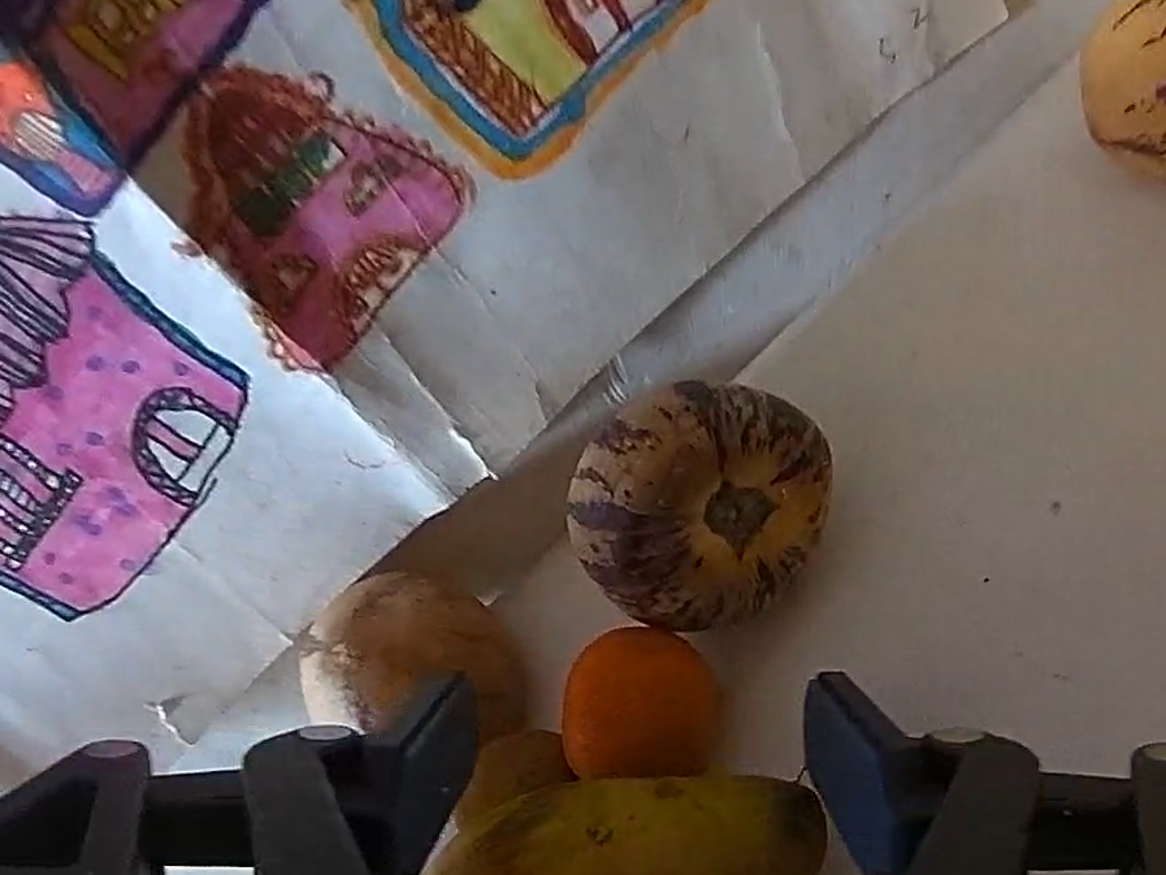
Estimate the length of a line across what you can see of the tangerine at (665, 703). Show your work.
True span: about 3.0 cm
Edge pixels: (560, 703), (723, 703)
Span in the image = 723 - 560 = 163 px
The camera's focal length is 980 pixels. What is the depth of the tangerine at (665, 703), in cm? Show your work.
Distance from the camera = focal length * true span / span in the image = 980 * 3.0 / 163 = 18.0 cm
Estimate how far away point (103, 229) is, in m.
0.146
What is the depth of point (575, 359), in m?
0.208
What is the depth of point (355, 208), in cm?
16.9
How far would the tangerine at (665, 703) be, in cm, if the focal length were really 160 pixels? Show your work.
Distance from the camera = focal length * true span / span in the image = 160 * 3.0 / 163 = 2.9 cm
